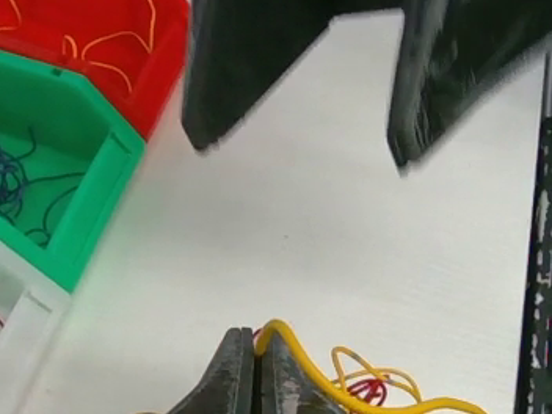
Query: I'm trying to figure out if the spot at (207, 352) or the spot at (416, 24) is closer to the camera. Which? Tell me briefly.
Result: Looks like the spot at (416, 24).
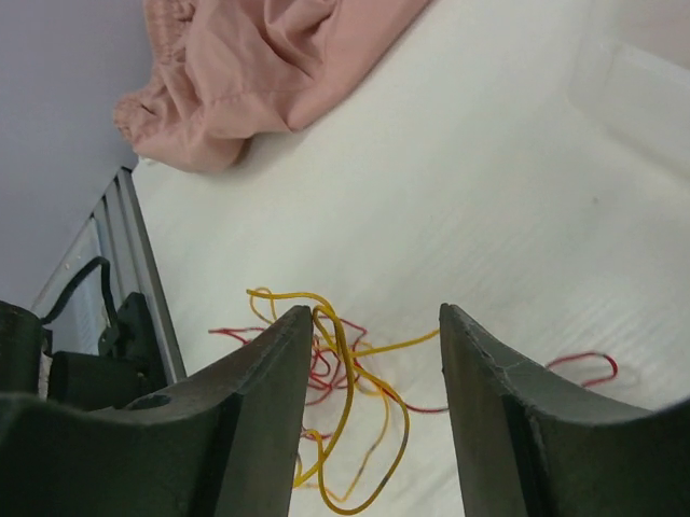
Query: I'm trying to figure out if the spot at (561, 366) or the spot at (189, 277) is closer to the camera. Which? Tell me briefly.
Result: Looks like the spot at (561, 366).
